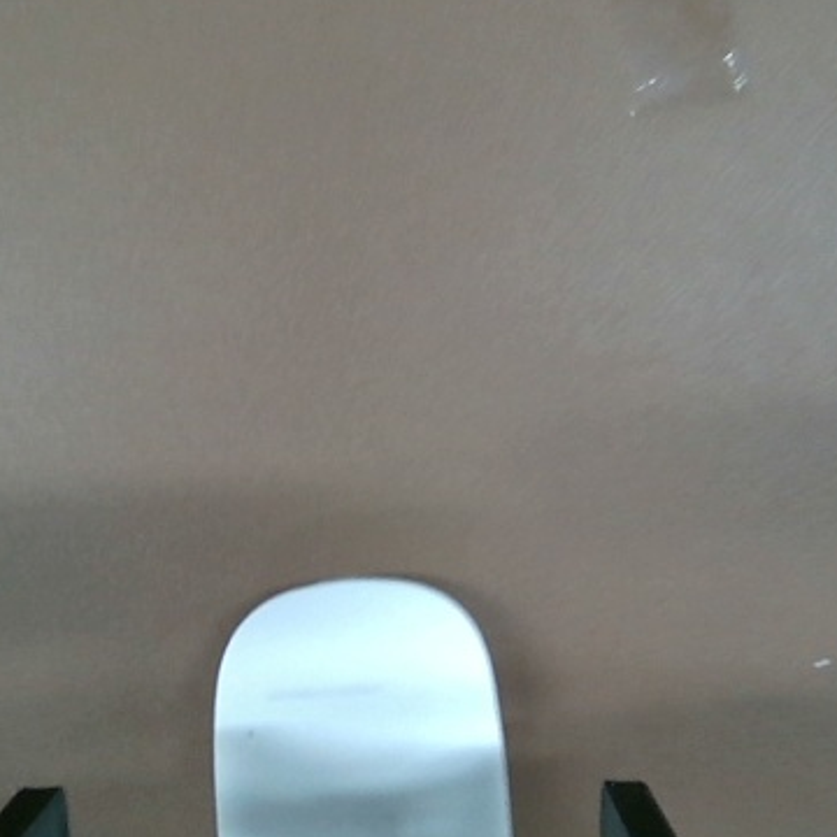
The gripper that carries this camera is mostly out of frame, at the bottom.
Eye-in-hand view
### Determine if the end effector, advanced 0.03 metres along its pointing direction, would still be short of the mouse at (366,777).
no

